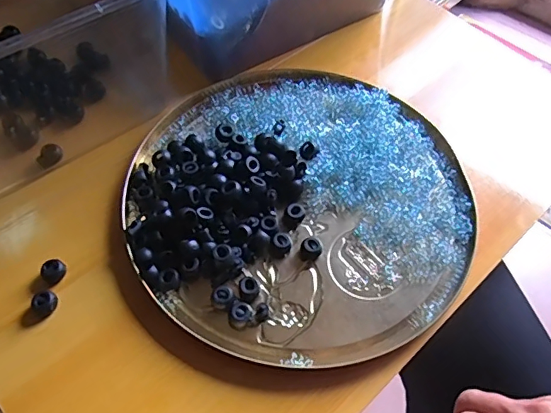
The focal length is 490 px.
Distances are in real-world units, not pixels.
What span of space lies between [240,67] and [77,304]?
0.903 feet

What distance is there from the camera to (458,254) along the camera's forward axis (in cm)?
40.1

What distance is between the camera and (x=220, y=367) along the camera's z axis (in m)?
0.355

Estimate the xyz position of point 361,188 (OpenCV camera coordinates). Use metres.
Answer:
(0.076, -0.016, 0.428)

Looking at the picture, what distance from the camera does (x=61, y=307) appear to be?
37.6cm

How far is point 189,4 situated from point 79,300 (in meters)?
0.266

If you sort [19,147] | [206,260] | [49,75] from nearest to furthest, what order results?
[206,260], [19,147], [49,75]

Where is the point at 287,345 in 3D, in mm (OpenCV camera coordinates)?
(9, 103, 361)

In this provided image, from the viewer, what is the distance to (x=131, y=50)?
0.523m

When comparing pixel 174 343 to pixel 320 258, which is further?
pixel 320 258

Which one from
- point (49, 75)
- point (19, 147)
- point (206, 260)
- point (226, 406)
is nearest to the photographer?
point (226, 406)

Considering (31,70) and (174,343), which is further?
(31,70)

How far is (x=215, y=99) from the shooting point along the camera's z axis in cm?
49.0

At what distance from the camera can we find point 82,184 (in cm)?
42.9

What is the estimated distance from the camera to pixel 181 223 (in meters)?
0.392

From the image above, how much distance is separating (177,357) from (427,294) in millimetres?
198

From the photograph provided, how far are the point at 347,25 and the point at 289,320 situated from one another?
398 millimetres

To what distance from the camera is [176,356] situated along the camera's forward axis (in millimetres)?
358

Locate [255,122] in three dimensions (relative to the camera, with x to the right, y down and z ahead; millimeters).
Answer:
(-19, -79, 460)

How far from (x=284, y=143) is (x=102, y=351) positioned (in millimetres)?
227

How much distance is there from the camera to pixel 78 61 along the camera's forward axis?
50.8cm

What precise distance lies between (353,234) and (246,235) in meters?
0.091

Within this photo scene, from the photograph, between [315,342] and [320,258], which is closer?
[315,342]
